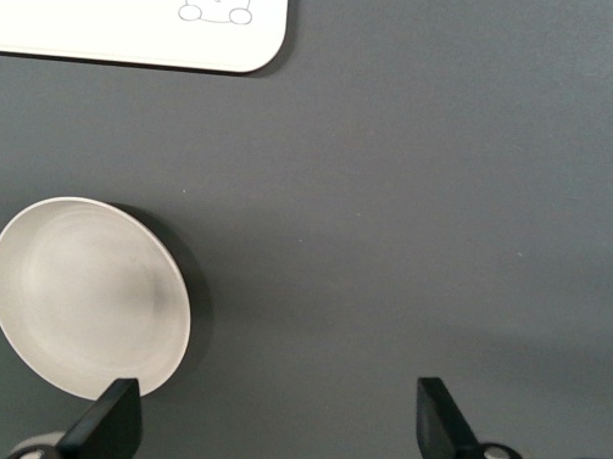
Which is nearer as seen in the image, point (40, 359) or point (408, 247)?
point (408, 247)

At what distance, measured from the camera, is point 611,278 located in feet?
1.213

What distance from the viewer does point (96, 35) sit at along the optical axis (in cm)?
38.2

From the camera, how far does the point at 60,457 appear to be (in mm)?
112

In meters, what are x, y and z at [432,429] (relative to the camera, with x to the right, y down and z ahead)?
(0.035, 0.055, 0.130)

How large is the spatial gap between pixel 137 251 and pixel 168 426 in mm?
191

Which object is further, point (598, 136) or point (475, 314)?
point (475, 314)

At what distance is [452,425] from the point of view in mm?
120

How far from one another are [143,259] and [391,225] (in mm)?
223

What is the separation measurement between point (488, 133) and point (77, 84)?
340mm

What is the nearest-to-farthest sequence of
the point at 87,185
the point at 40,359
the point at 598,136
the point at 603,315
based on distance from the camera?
the point at 598,136, the point at 603,315, the point at 87,185, the point at 40,359

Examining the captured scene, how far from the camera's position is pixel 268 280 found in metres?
0.417

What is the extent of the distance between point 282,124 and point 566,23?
0.710 ft

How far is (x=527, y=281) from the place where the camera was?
38.1 cm

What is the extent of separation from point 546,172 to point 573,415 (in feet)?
0.703

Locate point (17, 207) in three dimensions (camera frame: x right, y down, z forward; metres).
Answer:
(-0.274, -0.021, 0.440)

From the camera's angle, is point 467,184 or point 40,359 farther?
point 40,359

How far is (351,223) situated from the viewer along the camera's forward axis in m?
0.392

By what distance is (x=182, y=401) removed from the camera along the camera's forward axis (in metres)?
0.467

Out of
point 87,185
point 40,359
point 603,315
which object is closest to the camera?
point 603,315

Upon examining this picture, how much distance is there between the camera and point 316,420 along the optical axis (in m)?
0.447

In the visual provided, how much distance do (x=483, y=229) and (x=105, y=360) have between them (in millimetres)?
372

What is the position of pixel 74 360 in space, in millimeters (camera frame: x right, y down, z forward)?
(-230, 131, 463)
